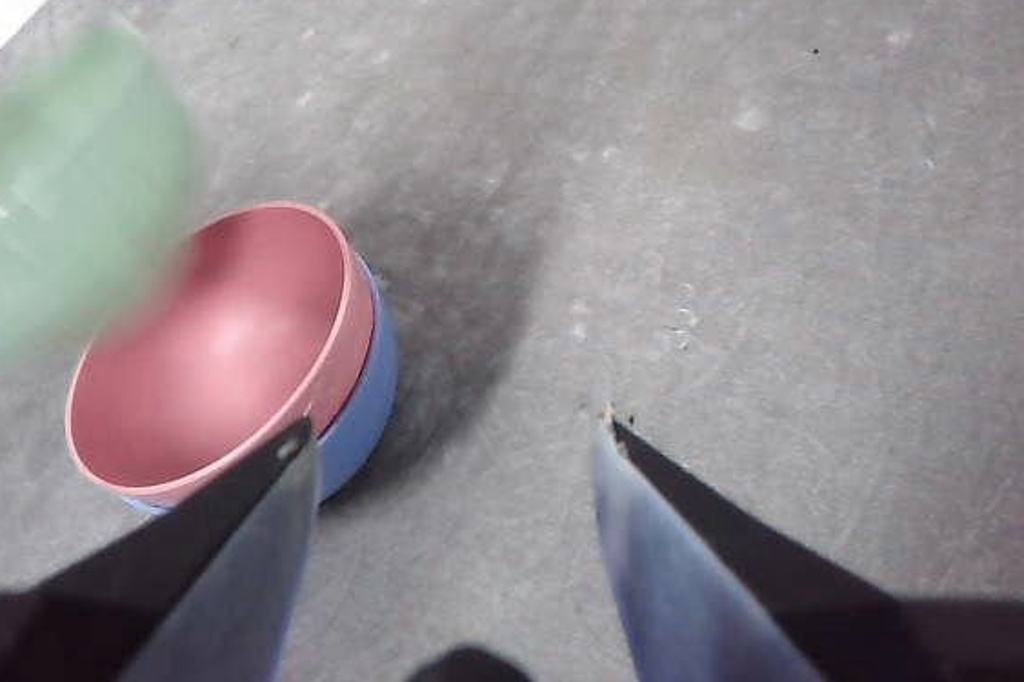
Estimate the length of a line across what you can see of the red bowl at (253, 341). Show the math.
Real size ≈ 14.5 cm
Opposite edges: (66, 425), (365, 279)
Size in pixels = √((365 - 66)² + (425 - 279)²) = 333 px
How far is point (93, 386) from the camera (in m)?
0.38
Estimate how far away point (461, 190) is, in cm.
48.8
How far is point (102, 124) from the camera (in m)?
0.29
